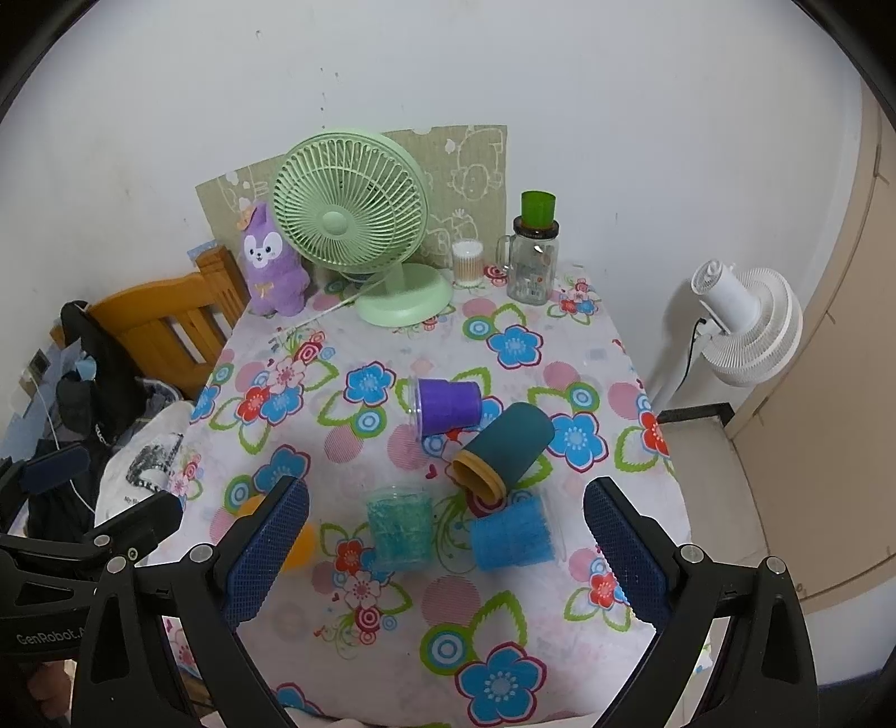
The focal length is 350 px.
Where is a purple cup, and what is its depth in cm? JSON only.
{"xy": [443, 405], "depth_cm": 38.1}
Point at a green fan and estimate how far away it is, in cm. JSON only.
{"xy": [350, 195], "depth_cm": 34.4}
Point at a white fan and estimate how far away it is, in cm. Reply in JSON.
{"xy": [726, 292], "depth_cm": 49.3}
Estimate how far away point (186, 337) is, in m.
0.76
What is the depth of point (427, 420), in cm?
37.5
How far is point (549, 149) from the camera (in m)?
0.48
